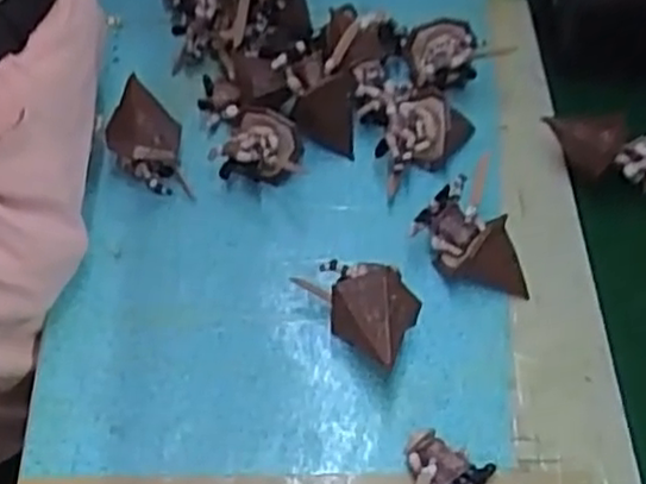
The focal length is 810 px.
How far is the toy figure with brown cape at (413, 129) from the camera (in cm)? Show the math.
Opposite edges: (362, 72), (428, 171)
Real size ≈ 10.3 cm
Size in pixels = √((428 − 362)² + (171 − 72)²) = 119 px
Distance = focal length × real size ÷ size in pixels = 810 × 10.3 ÷ 119 = 70.1 cm
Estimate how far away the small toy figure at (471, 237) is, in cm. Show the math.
Opposite edges: (480, 161), (528, 299)
Real size ≈ 11.8 cm
Size in pixels = √((528 − 480)² + (299 − 161)²) = 146 px
Distance = focal length × real size ÷ size in pixels = 810 × 11.8 ÷ 146 = 65.5 cm
